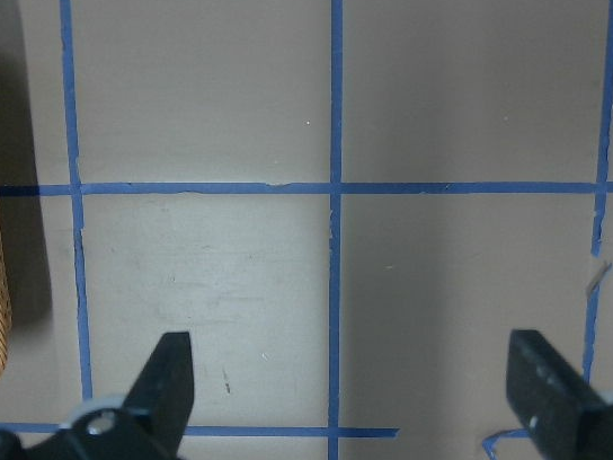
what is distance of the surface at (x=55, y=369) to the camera 20.1 inches
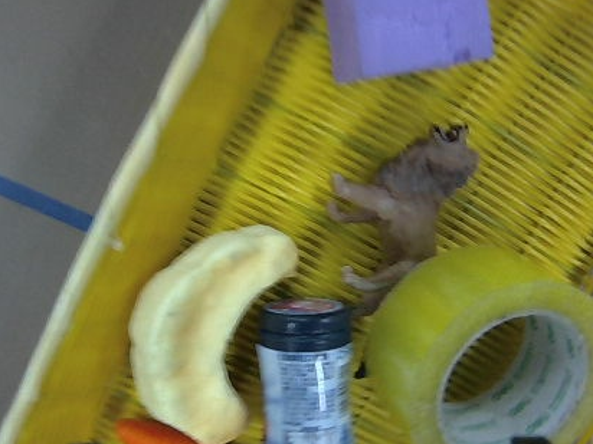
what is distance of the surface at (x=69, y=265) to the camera 14.2 inches
